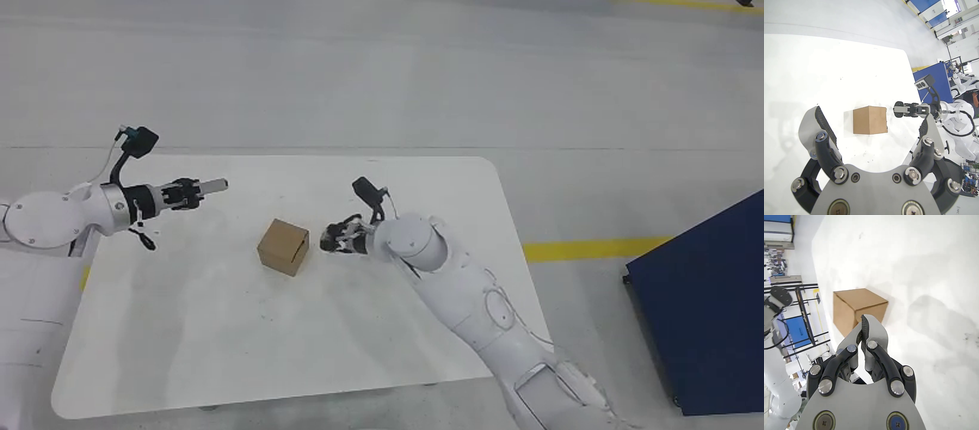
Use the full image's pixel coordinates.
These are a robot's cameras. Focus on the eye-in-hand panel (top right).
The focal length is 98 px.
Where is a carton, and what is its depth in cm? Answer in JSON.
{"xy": [869, 119], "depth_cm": 27.8}
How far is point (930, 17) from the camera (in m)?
3.967
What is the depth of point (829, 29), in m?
1.070
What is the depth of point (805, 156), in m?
0.218
